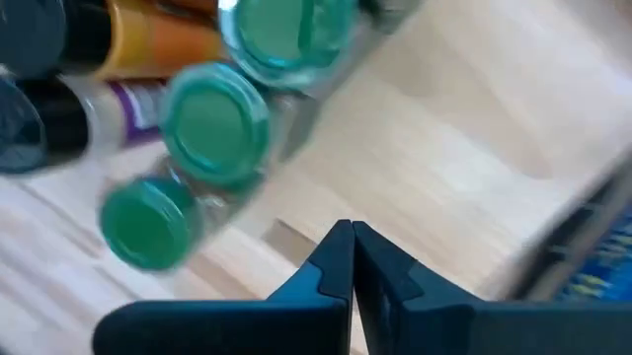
- In the real world, how wide is the green lid at (152, 220)?
- Maybe 45 mm.
- What is the distance between the camera and the green lid at (152, 220)?
- About 141 mm.
- Guess how far the green-lidded jar at (283, 35) is from the lens.
- Looks like 108 mm.
